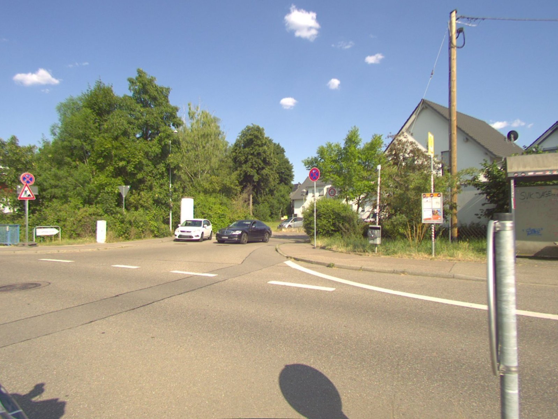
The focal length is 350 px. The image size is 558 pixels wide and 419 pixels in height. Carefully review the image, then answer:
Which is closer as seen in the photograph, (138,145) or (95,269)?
(95,269)

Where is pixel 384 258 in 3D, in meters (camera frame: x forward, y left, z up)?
(10.10, -3.00, -1.36)

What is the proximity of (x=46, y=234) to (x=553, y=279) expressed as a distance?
2028 cm

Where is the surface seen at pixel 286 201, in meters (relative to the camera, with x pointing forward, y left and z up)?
(74.07, -1.42, 1.69)

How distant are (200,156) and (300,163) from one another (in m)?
18.3

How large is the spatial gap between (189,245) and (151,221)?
17.6 ft

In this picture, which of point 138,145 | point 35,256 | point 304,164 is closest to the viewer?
point 35,256

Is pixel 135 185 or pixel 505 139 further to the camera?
pixel 505 139

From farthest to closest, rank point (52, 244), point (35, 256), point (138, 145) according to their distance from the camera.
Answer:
point (138, 145) → point (52, 244) → point (35, 256)

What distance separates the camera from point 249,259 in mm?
11831

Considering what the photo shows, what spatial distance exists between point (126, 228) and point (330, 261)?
14357 millimetres

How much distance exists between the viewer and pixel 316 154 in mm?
22385

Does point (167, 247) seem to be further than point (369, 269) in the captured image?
Yes

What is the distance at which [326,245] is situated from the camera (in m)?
14.9

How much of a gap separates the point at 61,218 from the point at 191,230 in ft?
23.8

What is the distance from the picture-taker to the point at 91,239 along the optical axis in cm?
1844

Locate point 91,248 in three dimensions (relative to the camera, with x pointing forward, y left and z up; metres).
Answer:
(16.14, 8.91, -1.78)

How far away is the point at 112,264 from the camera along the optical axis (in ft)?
34.8

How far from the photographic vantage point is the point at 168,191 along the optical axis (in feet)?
87.0

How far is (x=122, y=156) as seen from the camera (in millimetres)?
22049

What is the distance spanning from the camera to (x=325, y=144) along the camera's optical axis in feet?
75.0

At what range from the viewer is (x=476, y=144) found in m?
24.3

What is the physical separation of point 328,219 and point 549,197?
34.9 ft
